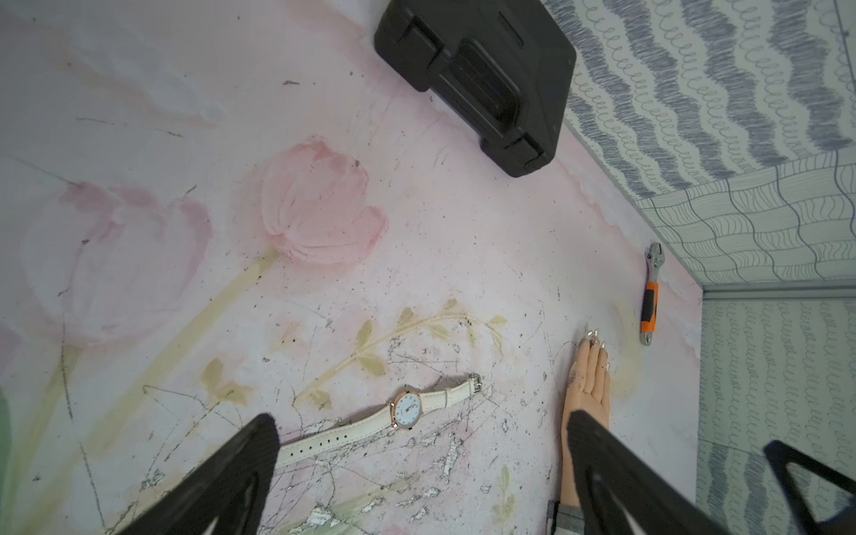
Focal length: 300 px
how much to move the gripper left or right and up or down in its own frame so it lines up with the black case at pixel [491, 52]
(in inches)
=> The gripper should go 2.8 inches to the right and 5.1 inches up.
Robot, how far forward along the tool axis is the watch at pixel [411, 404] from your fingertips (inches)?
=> 5.3 inches along the approach axis.
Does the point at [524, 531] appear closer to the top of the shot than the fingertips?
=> No.
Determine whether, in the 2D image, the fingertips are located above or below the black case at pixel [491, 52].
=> In the 2D image, the fingertips are below the black case at pixel [491, 52].
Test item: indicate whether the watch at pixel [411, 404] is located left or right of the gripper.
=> Left.
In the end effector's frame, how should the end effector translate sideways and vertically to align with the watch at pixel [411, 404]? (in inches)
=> The alignment correction needed for the watch at pixel [411, 404] in the gripper's frame is 0.4 inches to the left and 6.0 inches down.
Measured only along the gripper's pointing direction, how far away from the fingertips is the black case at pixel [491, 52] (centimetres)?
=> It's 30.7 centimetres.
